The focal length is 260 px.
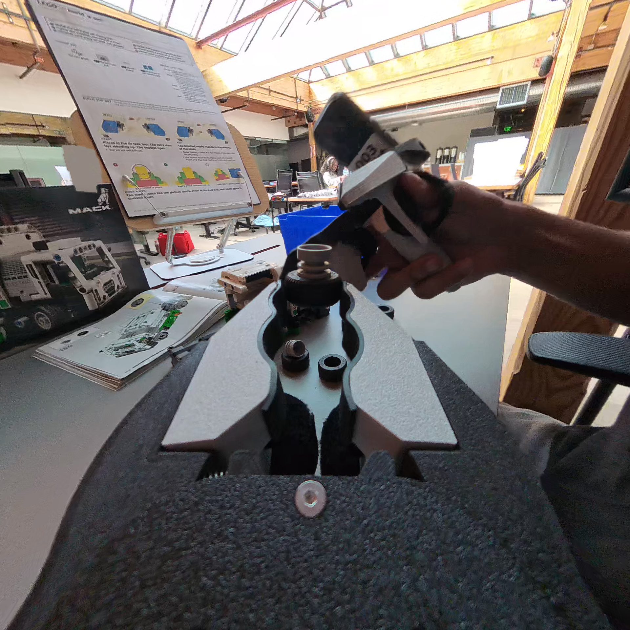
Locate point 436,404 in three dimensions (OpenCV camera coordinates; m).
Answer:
(0.033, 0.025, 0.072)

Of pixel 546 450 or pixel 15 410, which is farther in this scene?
pixel 546 450

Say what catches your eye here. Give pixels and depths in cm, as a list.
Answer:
- black tyre [312,284]: 12.6 cm
- open booklet [136,334]: 36.0 cm
- empty tyre [332,366]: 28.0 cm
- grey wheel hub [313,261]: 12.8 cm
- stand [192,260]: 66.3 cm
- partly built white truck [245,283]: 29.9 cm

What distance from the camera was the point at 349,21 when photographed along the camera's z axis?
4.27 meters

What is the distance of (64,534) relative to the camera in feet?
0.16

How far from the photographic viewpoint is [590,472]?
22.5 centimetres

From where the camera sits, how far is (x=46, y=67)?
4.73 m

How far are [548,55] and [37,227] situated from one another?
22.985 feet

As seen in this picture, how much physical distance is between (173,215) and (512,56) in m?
7.41

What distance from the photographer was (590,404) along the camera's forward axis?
62.5 centimetres

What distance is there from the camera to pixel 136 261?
17.91 inches

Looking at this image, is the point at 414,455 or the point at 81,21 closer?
the point at 414,455

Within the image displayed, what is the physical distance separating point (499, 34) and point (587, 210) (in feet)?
22.66

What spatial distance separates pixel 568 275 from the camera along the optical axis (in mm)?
234

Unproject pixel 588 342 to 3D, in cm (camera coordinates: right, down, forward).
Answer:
(37.0, 3.7, 35.7)

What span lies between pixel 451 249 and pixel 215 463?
24.4cm

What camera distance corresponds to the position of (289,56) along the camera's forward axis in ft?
16.05

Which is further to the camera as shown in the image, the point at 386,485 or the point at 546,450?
the point at 546,450
